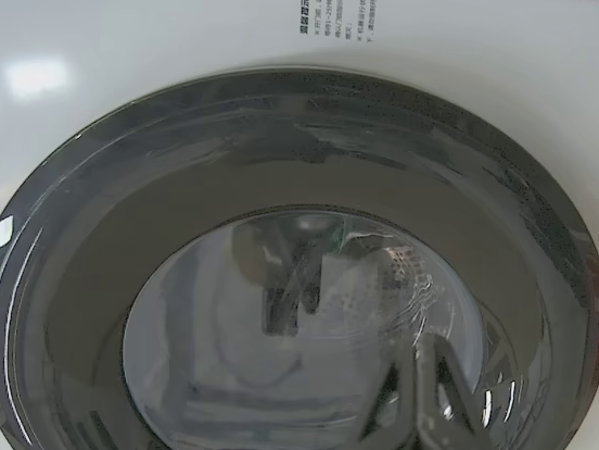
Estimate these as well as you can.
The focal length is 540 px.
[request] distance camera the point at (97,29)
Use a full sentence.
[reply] The camera sees the point at (97,29) at a depth of 379 millimeters.
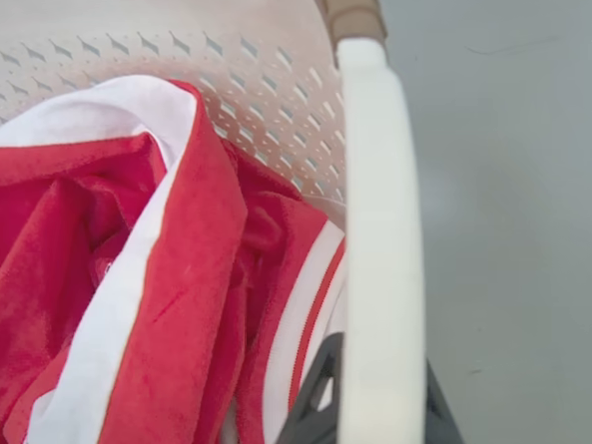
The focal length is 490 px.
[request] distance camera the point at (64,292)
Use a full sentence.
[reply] The camera sees the point at (64,292) at a depth of 213 millimeters.
